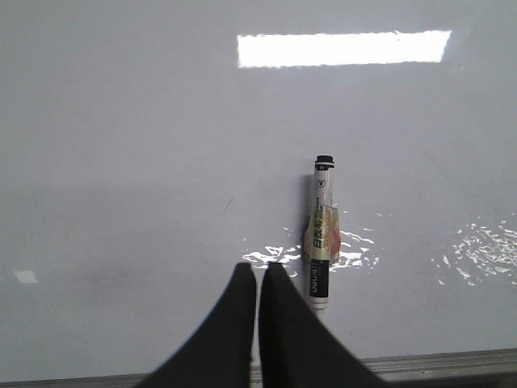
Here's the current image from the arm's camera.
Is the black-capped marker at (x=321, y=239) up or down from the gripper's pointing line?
Down.
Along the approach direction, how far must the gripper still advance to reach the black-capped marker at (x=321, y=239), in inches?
6.8 inches.
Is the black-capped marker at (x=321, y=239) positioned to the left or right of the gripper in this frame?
Right.
